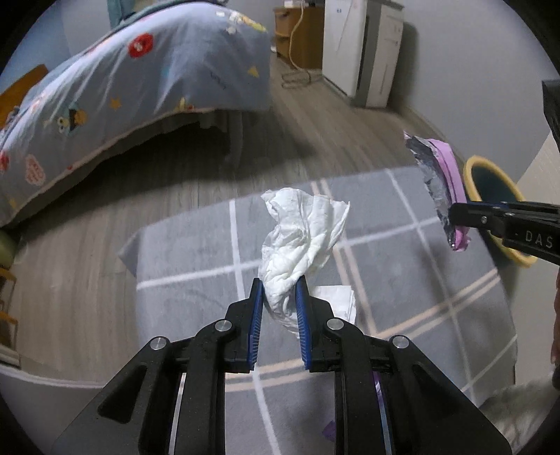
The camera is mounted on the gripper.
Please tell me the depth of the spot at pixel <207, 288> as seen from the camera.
22.9 cm

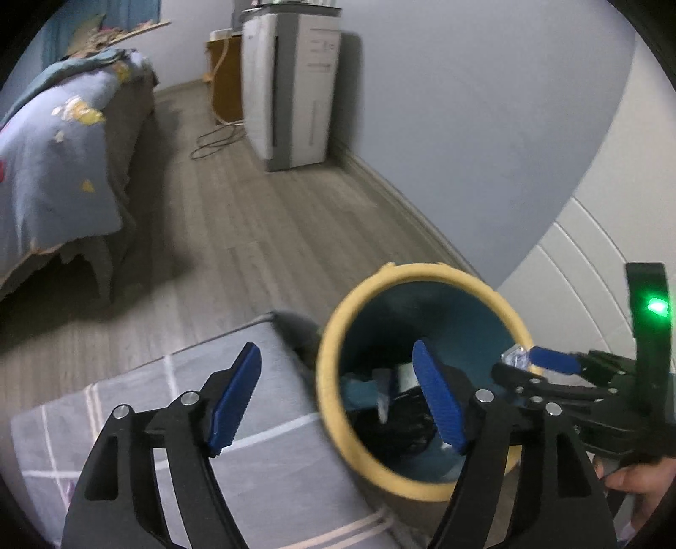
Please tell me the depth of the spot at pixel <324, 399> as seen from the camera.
19.7 cm

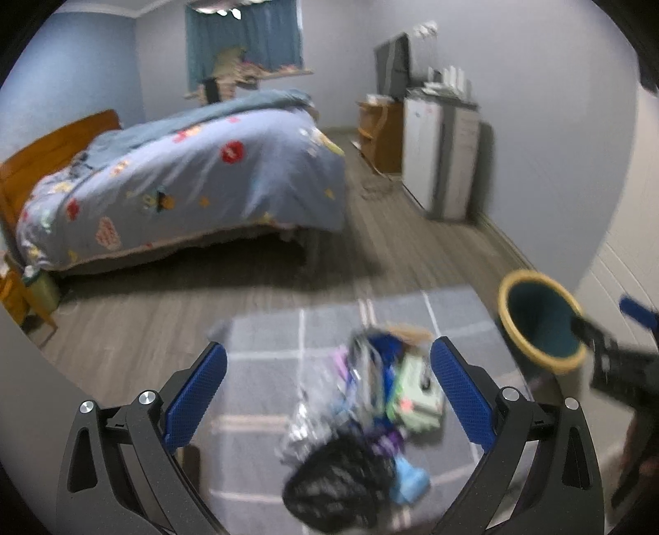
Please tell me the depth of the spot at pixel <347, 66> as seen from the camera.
233.5 cm

